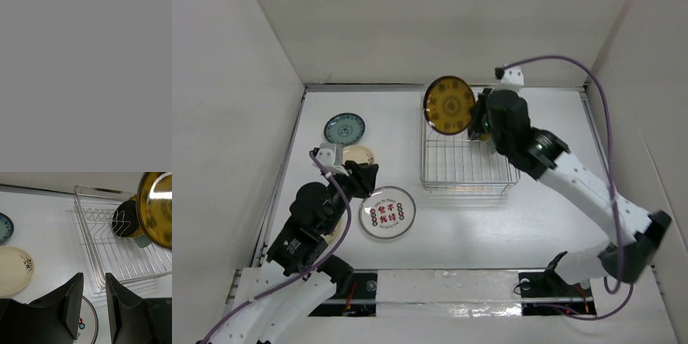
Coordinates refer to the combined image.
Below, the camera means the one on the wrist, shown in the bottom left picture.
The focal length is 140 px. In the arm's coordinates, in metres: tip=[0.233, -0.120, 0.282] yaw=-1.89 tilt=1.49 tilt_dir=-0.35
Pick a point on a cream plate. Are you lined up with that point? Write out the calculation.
Cream plate: at (7, 270)
Spot straight below the gripper: (63, 322)
Gap right in the image ≈ -0.174 m
Gap up in the image ≈ 0.127 m
Image right, in the arm's axes = (cos(yaw), sin(yaw)) = (cos(-1.89), sin(-1.89)) = (-0.314, -0.949)
Image up, in the arm's axes = (-sin(yaw), cos(yaw)) = (0.949, -0.314)
Move = gap right × image right + gap up × image up = -0.174 × (-0.314, -0.949) + 0.127 × (0.949, -0.314) = (0.175, 0.125) m
Goal = tip + move = (0.233, -0.120) + (0.175, 0.125) = (0.408, 0.005) m
Distance to move = √(0.175² + 0.125²) = 0.215 m
Lined up (within 0.02 m)? 0.215 ≥ 0.02, so no
